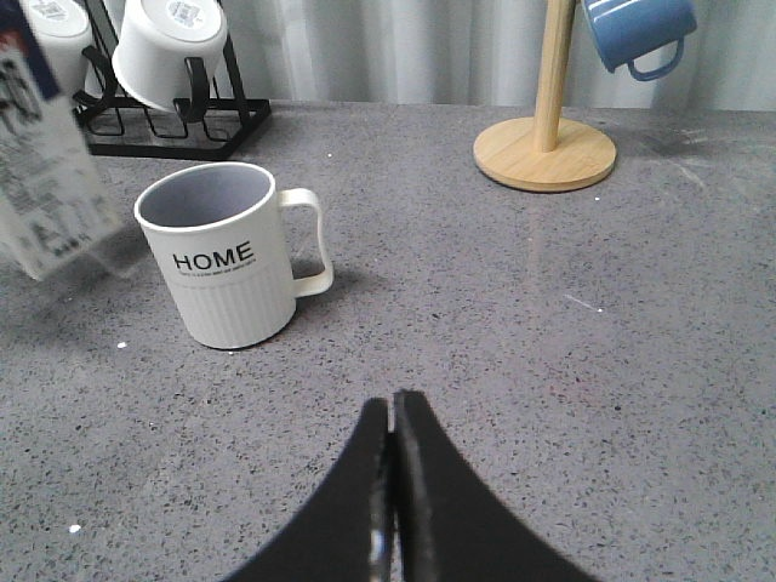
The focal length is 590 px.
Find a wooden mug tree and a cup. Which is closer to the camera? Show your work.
Wooden mug tree: at (546, 152), depth ≈ 53.8 cm
Cup: at (222, 206), depth ≈ 39.1 cm
Depths: 39.1 < 53.8
Closer to the camera: cup
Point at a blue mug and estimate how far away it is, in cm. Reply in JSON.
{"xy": [628, 29], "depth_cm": 43.2}
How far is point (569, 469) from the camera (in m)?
0.296
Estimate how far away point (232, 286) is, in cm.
35.1
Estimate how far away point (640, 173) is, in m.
0.523
